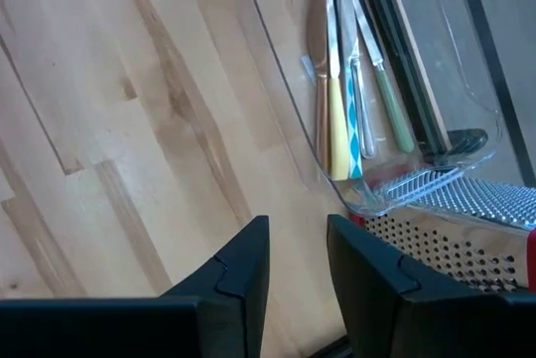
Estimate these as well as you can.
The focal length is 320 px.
### In 'the grater @ [494, 233] is ___ the camera than the utensil @ [392, 105]', which phrase, closer to or farther from, would make the sentence right?
closer to

### Could the gripper sweep through the whole left half of the photo and hit the utensil @ [392, 105]?
no

### A horizontal line sweeps up the photo from the bottom edge. Which of the utensil @ [392, 105] or the grater @ [494, 233] does it touch first?
the grater

### If the grater @ [494, 233] and the utensil @ [392, 105] swapped places, would the grater @ [494, 233] end up closer to the camera than it is now?
no

### Cropping in from just one edge, from which edge, top or bottom, would the grater @ [494, 233] survive longer than the utensil @ [392, 105]?
top

